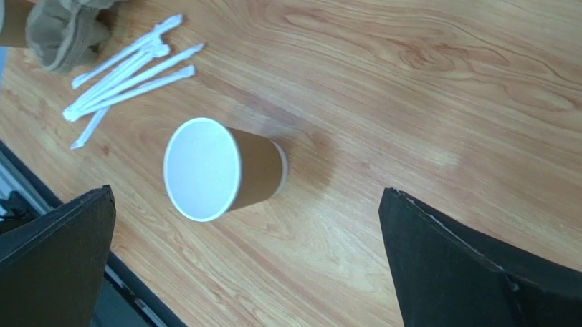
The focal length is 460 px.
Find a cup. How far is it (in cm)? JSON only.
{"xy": [226, 163], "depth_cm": 37.8}
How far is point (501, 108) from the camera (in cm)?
33.8
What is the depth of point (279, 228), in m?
0.45
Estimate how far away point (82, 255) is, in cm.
12.2
